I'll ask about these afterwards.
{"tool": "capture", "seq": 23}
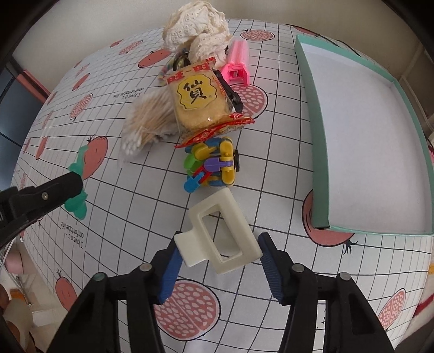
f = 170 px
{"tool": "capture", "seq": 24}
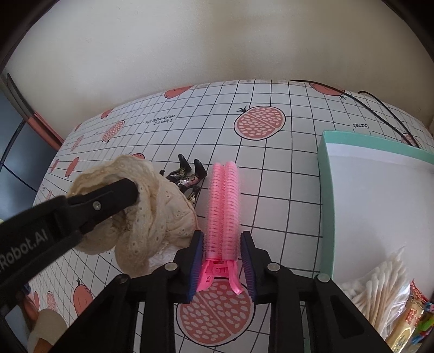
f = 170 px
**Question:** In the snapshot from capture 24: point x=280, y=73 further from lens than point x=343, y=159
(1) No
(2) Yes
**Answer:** 2

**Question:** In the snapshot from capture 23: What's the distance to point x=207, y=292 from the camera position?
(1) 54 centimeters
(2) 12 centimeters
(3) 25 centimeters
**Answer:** 2

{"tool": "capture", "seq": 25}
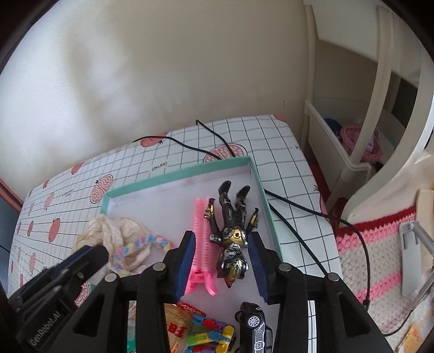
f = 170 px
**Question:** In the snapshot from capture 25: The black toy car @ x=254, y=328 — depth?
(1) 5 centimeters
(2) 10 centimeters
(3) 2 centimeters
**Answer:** 2

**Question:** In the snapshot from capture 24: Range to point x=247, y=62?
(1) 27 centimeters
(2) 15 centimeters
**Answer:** 1

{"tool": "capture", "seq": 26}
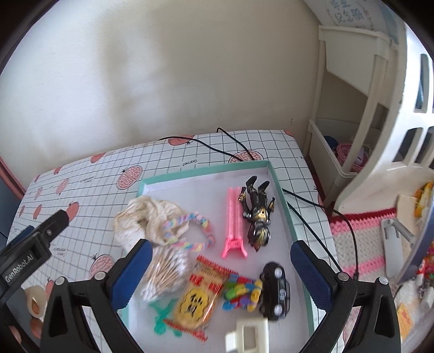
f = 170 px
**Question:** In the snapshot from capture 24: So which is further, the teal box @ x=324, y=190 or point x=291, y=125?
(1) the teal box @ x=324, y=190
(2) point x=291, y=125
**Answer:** 2

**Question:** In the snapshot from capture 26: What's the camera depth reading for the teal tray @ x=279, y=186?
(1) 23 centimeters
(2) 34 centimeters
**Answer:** 1

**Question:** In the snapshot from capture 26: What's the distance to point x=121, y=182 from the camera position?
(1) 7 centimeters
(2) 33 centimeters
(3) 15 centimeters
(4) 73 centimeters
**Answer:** 2

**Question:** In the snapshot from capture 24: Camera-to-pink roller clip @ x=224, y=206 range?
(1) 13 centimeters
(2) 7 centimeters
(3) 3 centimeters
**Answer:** 1

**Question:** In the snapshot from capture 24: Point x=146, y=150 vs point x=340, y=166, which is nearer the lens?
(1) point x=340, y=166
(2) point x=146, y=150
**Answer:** 1

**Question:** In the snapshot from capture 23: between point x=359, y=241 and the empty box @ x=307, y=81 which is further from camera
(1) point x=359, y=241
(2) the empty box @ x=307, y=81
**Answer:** 2

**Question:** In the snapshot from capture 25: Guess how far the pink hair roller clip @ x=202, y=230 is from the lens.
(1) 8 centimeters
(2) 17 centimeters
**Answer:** 2

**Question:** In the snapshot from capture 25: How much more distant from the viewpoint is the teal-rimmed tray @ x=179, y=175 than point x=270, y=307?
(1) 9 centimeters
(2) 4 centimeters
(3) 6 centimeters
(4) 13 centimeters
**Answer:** 1

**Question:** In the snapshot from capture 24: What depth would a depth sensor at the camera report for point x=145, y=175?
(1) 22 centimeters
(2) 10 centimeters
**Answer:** 2

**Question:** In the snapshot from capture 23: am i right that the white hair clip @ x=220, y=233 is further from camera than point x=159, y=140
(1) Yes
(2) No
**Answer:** 2

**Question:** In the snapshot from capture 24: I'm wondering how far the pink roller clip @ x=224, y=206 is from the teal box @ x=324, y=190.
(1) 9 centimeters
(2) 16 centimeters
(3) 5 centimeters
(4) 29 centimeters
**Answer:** 1

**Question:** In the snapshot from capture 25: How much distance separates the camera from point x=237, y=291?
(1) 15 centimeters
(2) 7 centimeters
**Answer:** 1

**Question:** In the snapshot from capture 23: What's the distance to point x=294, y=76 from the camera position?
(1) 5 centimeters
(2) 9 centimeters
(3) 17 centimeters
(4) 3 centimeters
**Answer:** 3

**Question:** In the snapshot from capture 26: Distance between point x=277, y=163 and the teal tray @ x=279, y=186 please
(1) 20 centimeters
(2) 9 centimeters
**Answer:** 2

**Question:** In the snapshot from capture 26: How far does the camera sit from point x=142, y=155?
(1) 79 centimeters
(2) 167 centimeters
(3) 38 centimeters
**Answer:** 3

